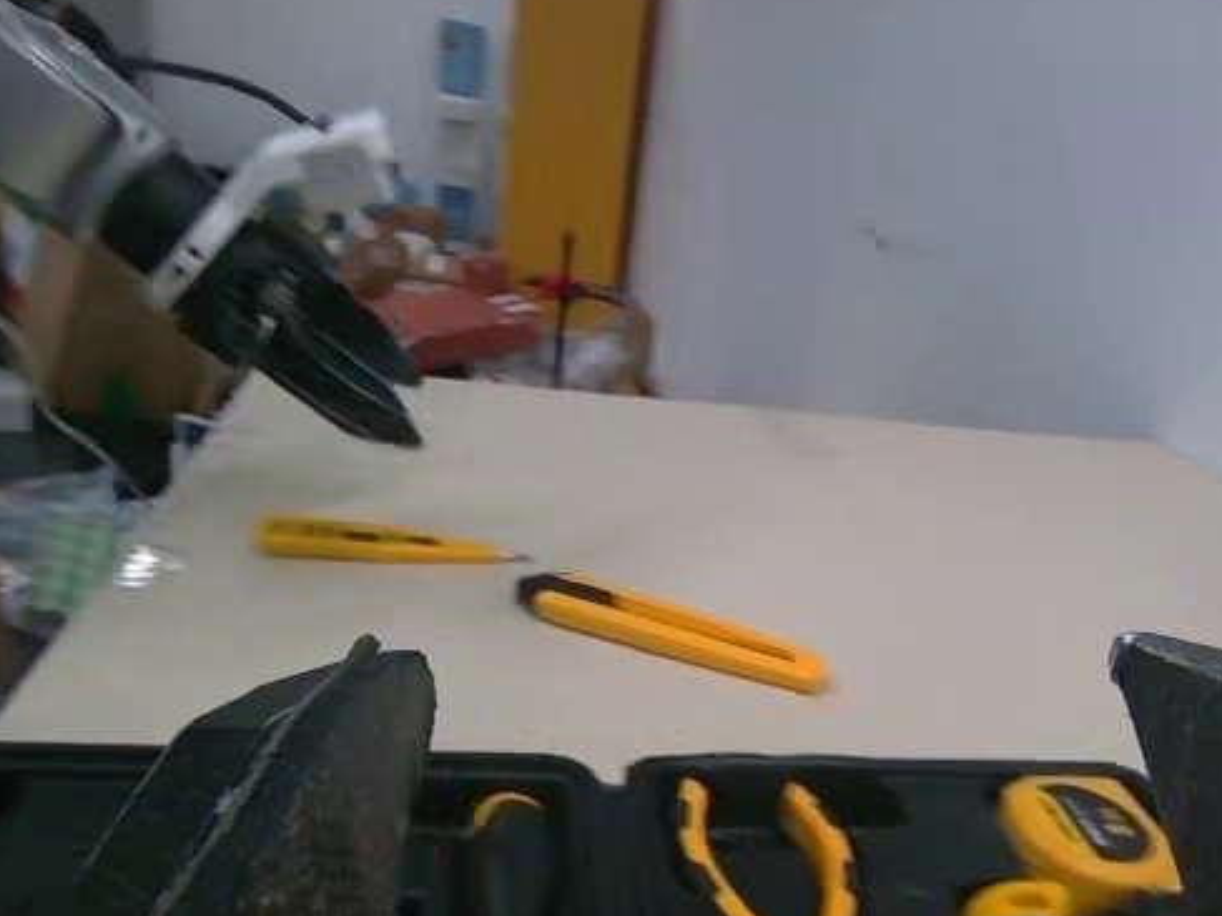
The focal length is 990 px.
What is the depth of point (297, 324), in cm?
42.5
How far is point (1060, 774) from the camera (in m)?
0.333
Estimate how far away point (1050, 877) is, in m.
0.286
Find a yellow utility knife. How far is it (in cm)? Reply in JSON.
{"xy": [282, 533], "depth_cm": 45.7}
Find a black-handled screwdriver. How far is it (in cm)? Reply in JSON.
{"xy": [505, 904], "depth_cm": 24.8}
